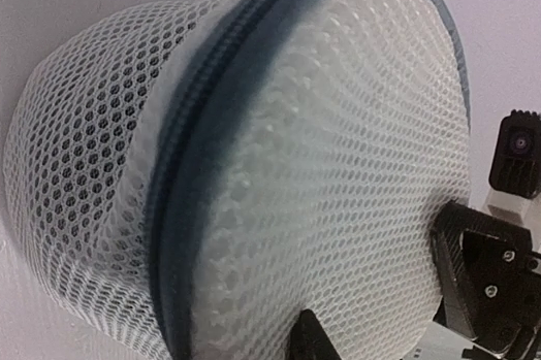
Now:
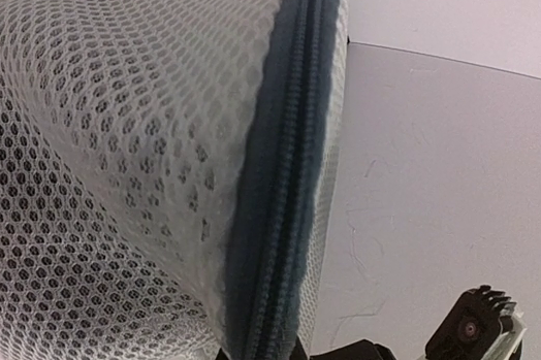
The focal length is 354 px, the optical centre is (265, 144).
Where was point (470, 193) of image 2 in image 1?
[536, 102]
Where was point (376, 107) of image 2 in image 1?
hidden
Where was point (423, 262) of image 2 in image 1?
hidden
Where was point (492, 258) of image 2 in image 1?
out of view
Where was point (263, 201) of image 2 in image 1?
moved
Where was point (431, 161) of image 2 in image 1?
[493, 67]
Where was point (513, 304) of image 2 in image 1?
moved
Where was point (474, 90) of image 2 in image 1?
out of view
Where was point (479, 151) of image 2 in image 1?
out of view
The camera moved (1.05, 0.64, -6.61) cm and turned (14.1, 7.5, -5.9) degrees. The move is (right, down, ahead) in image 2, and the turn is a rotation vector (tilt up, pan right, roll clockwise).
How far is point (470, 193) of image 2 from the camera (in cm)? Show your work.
In image 1: (536, 102)
Lens distortion: too large to triangulate
Depth ≈ 68.7 cm
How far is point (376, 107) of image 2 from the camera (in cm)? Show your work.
In image 1: hidden, so can't triangulate
Depth ≈ 80.5 cm
